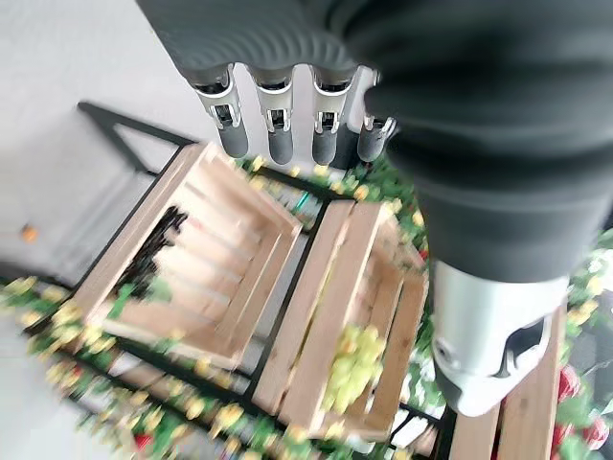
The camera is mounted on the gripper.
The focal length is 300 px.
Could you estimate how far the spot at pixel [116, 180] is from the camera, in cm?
The camera is 113.8 cm from the spot at pixel [116, 180].
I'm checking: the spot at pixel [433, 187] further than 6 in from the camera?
No.
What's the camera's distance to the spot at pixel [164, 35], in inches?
Depth: 2.9 in.
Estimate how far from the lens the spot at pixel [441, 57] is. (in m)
The camera is 0.049 m from the spot at pixel [441, 57].
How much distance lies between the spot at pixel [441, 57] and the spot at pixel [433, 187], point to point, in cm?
Straight line: 2.3 cm.
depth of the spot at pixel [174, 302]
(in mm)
The depth is 857 mm.
